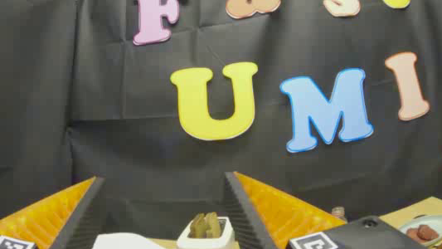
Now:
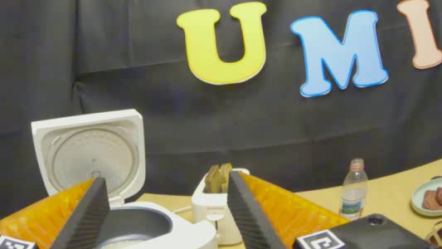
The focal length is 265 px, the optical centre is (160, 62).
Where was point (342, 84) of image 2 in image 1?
[327, 139]
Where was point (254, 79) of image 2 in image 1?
[242, 135]
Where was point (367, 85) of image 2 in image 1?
[352, 140]
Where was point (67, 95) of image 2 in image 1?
[58, 139]
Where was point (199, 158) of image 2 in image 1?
[185, 207]
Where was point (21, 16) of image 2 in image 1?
[21, 57]
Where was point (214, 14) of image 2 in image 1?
[207, 73]
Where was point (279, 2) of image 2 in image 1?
[270, 61]
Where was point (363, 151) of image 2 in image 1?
[345, 200]
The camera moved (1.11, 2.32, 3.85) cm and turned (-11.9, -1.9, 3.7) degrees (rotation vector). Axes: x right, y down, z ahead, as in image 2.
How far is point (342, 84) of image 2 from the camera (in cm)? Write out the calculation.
Same point in image 1: (327, 139)
Lens distortion: too large to triangulate
Depth ~ 77.7 cm
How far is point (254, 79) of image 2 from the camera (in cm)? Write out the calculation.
Same point in image 1: (242, 135)
Lens distortion: too large to triangulate
Depth ~ 94.0 cm
